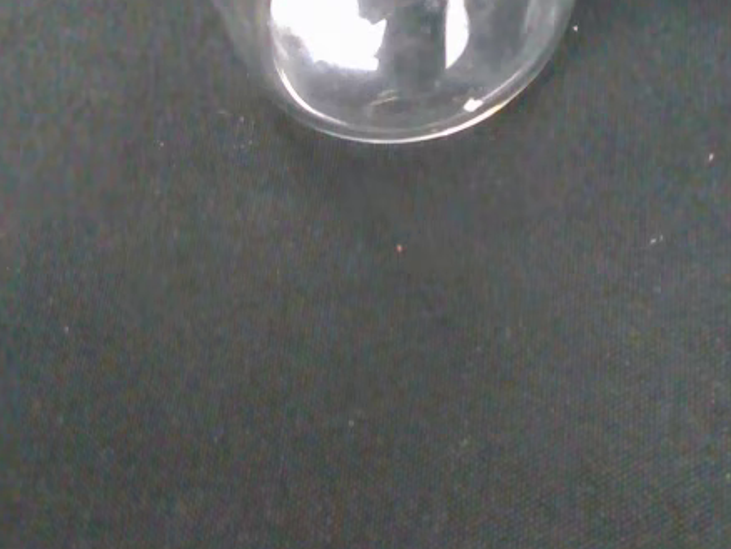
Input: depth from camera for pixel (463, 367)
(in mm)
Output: 164mm.
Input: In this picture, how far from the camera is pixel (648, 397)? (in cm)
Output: 15.8cm.
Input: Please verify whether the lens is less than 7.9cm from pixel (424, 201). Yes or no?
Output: No
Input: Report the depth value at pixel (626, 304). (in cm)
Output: About 16.5cm.
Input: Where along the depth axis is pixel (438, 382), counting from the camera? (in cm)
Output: That's 16.4cm.
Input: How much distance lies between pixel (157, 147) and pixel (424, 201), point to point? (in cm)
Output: Looks like 5.1cm.
